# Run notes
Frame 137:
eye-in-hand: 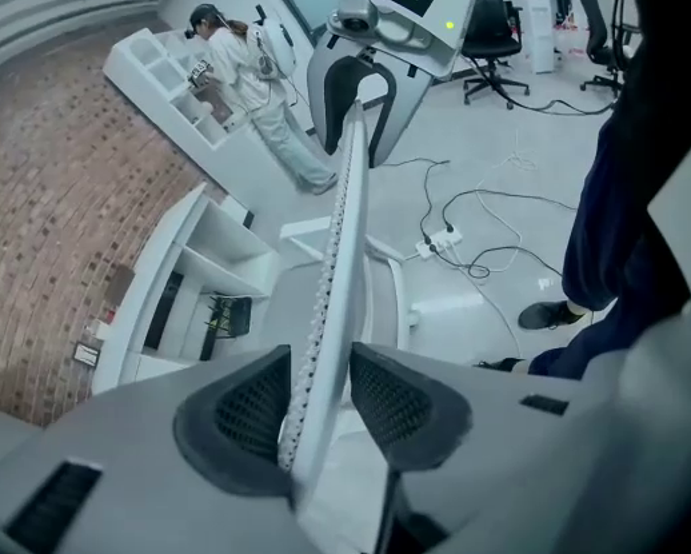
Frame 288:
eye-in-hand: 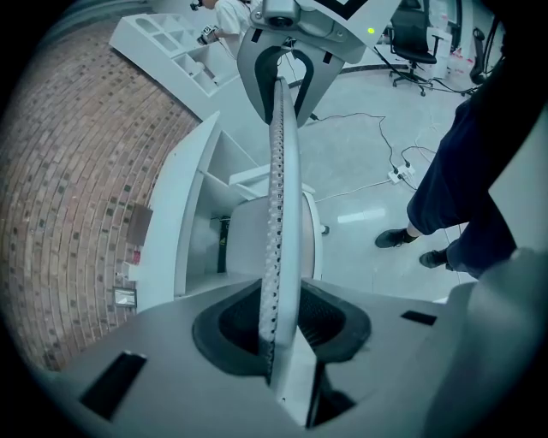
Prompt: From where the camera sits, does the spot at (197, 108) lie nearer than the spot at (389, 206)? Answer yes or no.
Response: No

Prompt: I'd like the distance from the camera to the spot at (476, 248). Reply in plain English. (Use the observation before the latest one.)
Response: The picture puts the spot at (476, 248) at a depth of 85.5 centimeters.

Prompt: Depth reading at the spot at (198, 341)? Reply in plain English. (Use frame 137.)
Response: The spot at (198, 341) sits 115.7 centimeters from the camera.

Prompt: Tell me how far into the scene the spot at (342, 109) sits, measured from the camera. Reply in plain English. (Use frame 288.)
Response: Along the camera's viewing axis, the spot at (342, 109) is 104.4 centimeters out.

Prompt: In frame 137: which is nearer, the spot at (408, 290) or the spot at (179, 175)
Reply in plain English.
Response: Between the spot at (179, 175) and the spot at (408, 290), the nearer to the camera turns out to be the spot at (408, 290).

